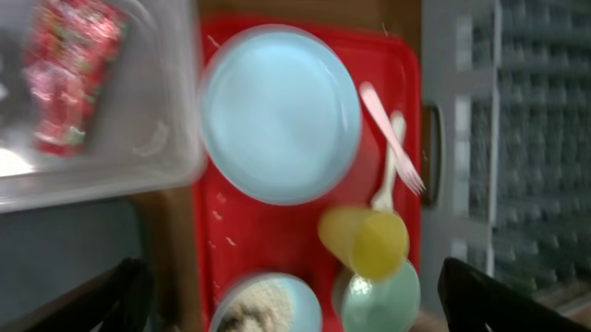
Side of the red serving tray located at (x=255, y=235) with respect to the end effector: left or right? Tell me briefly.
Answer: Should be left.
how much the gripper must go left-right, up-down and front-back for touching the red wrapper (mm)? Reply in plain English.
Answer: Should be 180 mm to the left, 64 mm up and 196 mm forward.
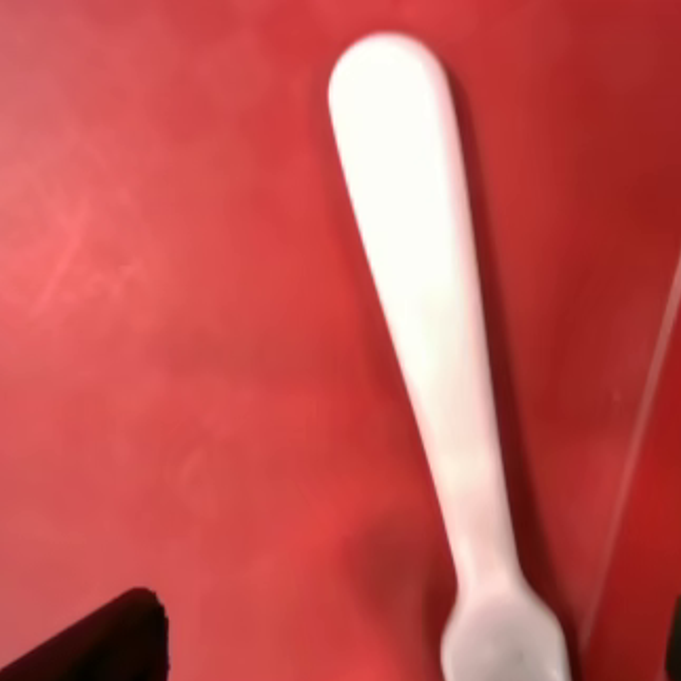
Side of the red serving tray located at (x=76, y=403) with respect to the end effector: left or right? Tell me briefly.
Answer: Should be left.
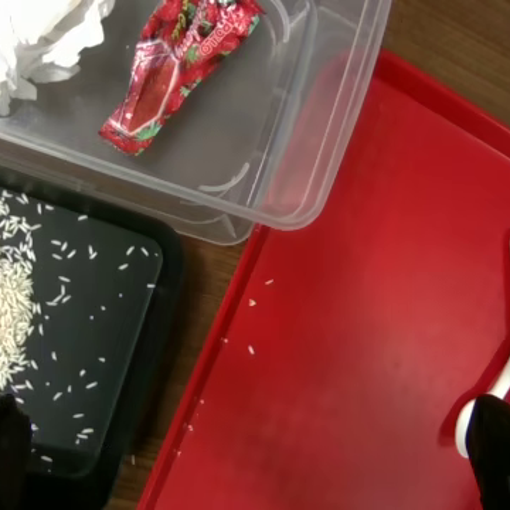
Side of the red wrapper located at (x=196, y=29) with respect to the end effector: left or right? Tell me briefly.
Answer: Should be left.
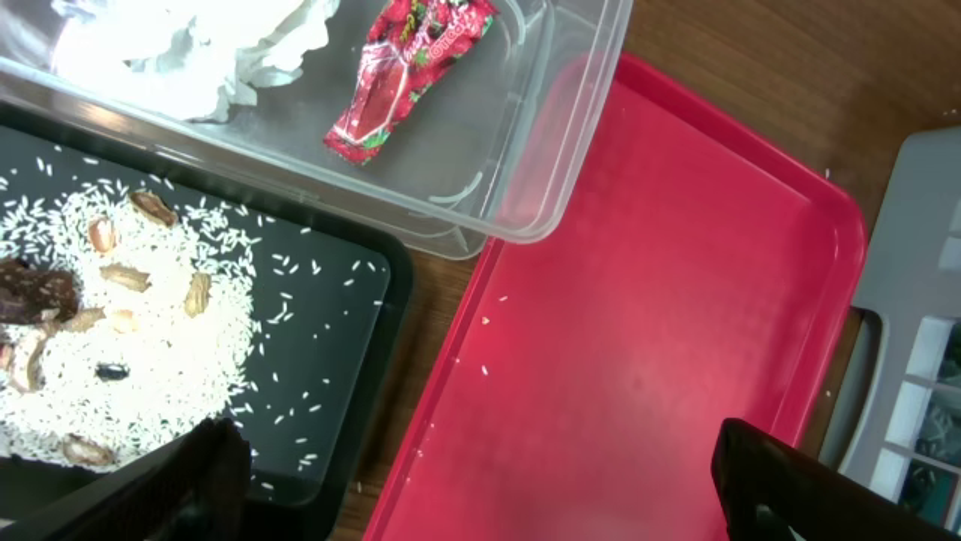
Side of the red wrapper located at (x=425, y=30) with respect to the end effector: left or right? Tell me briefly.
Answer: Should be left.
